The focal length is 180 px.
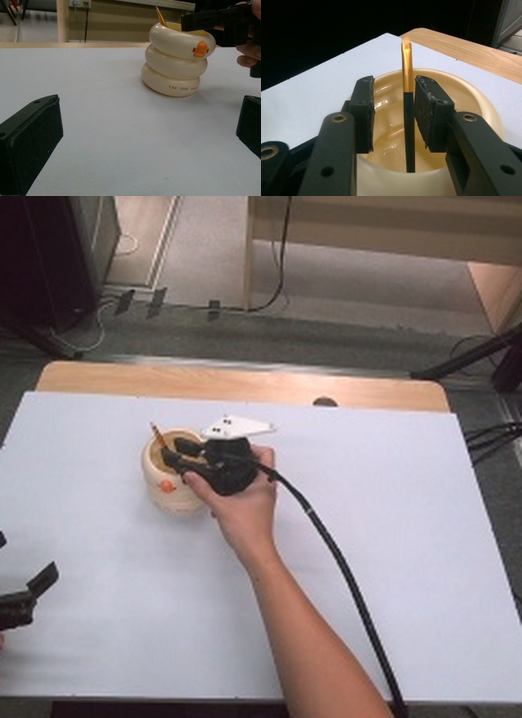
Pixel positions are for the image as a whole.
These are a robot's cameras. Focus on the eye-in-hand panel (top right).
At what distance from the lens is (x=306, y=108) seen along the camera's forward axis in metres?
0.274

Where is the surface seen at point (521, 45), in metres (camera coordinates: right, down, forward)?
(1.070, -0.427, 1.492)

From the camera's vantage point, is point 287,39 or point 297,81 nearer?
point 297,81

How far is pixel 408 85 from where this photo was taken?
0.365ft

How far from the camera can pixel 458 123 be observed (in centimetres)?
7.0

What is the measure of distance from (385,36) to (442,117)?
14.84 inches

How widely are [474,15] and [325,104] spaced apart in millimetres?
1229

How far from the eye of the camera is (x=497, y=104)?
22.4cm

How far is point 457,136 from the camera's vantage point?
0.230 ft

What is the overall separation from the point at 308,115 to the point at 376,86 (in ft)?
0.564

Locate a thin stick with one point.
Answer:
(408, 118)

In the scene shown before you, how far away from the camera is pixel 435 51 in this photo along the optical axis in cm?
33.8

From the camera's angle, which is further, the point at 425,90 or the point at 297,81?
the point at 297,81

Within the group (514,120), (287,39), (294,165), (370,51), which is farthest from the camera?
(287,39)

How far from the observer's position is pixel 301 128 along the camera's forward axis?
0.243 meters

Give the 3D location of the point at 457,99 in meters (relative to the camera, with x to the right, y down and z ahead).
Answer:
(0.043, 0.001, 0.118)

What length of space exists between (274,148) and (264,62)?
2.200 feet

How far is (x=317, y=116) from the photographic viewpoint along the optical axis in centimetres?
25.7
